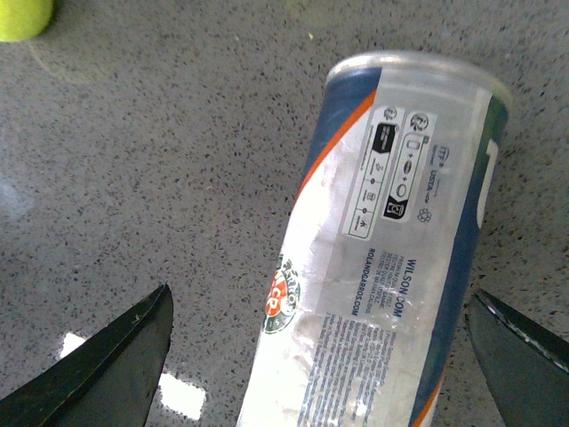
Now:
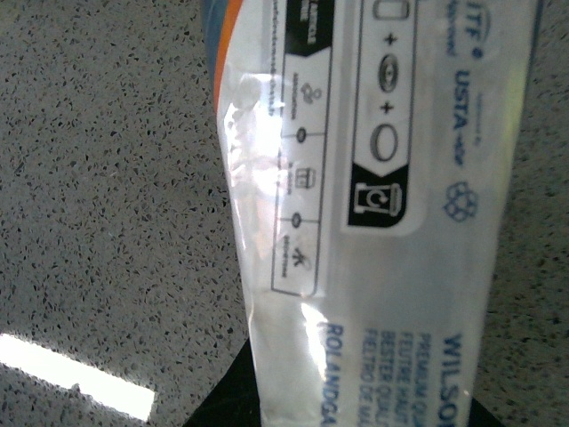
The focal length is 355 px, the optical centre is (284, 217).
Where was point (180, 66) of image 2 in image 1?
[258, 101]
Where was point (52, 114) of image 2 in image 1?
[159, 142]
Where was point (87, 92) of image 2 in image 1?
[185, 124]
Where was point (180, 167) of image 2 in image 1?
[261, 180]
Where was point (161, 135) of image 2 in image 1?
[245, 155]
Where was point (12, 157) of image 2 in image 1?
[130, 178]
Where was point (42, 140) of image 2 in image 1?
[152, 163]
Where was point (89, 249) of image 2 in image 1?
[192, 247]
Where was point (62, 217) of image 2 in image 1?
[170, 222]
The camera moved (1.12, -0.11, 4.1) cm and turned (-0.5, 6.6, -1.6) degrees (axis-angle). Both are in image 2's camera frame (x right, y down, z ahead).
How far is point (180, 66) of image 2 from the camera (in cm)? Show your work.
Same point in image 1: (258, 101)
Lens distortion: small
With the camera's turn undone = (258, 101) rotated by (0.5, -6.6, 1.6) degrees = (220, 95)
Parallax in x = 220 - 180 = 40 px
Pixels from centre = 220 - 284 = -64 px
Depth = (focal length × move right - pixels from centre × move ahead) / parallax = (355 × 1.12 - (-64) × 4.1) / 40 = (397.6 - (-262.4)) / 40 = 660 / 40 = 16.5 cm
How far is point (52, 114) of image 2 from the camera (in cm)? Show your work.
Same point in image 1: (159, 142)
Lens distortion: small
With the camera's turn undone = (159, 142) rotated by (0.5, -6.6, 1.6) degrees = (113, 131)
Parallax in x = 113 - 52 = 61 px
Pixels from centre = 113 - 284 = -171 px
Depth = (focal length × move right - pixels from centre × move ahead) / parallax = (355 × 1.12 - (-171) × 4.1) / 61 = (397.6 - (-701.1)) / 61 = 1098.7 / 61 = 18.0 cm
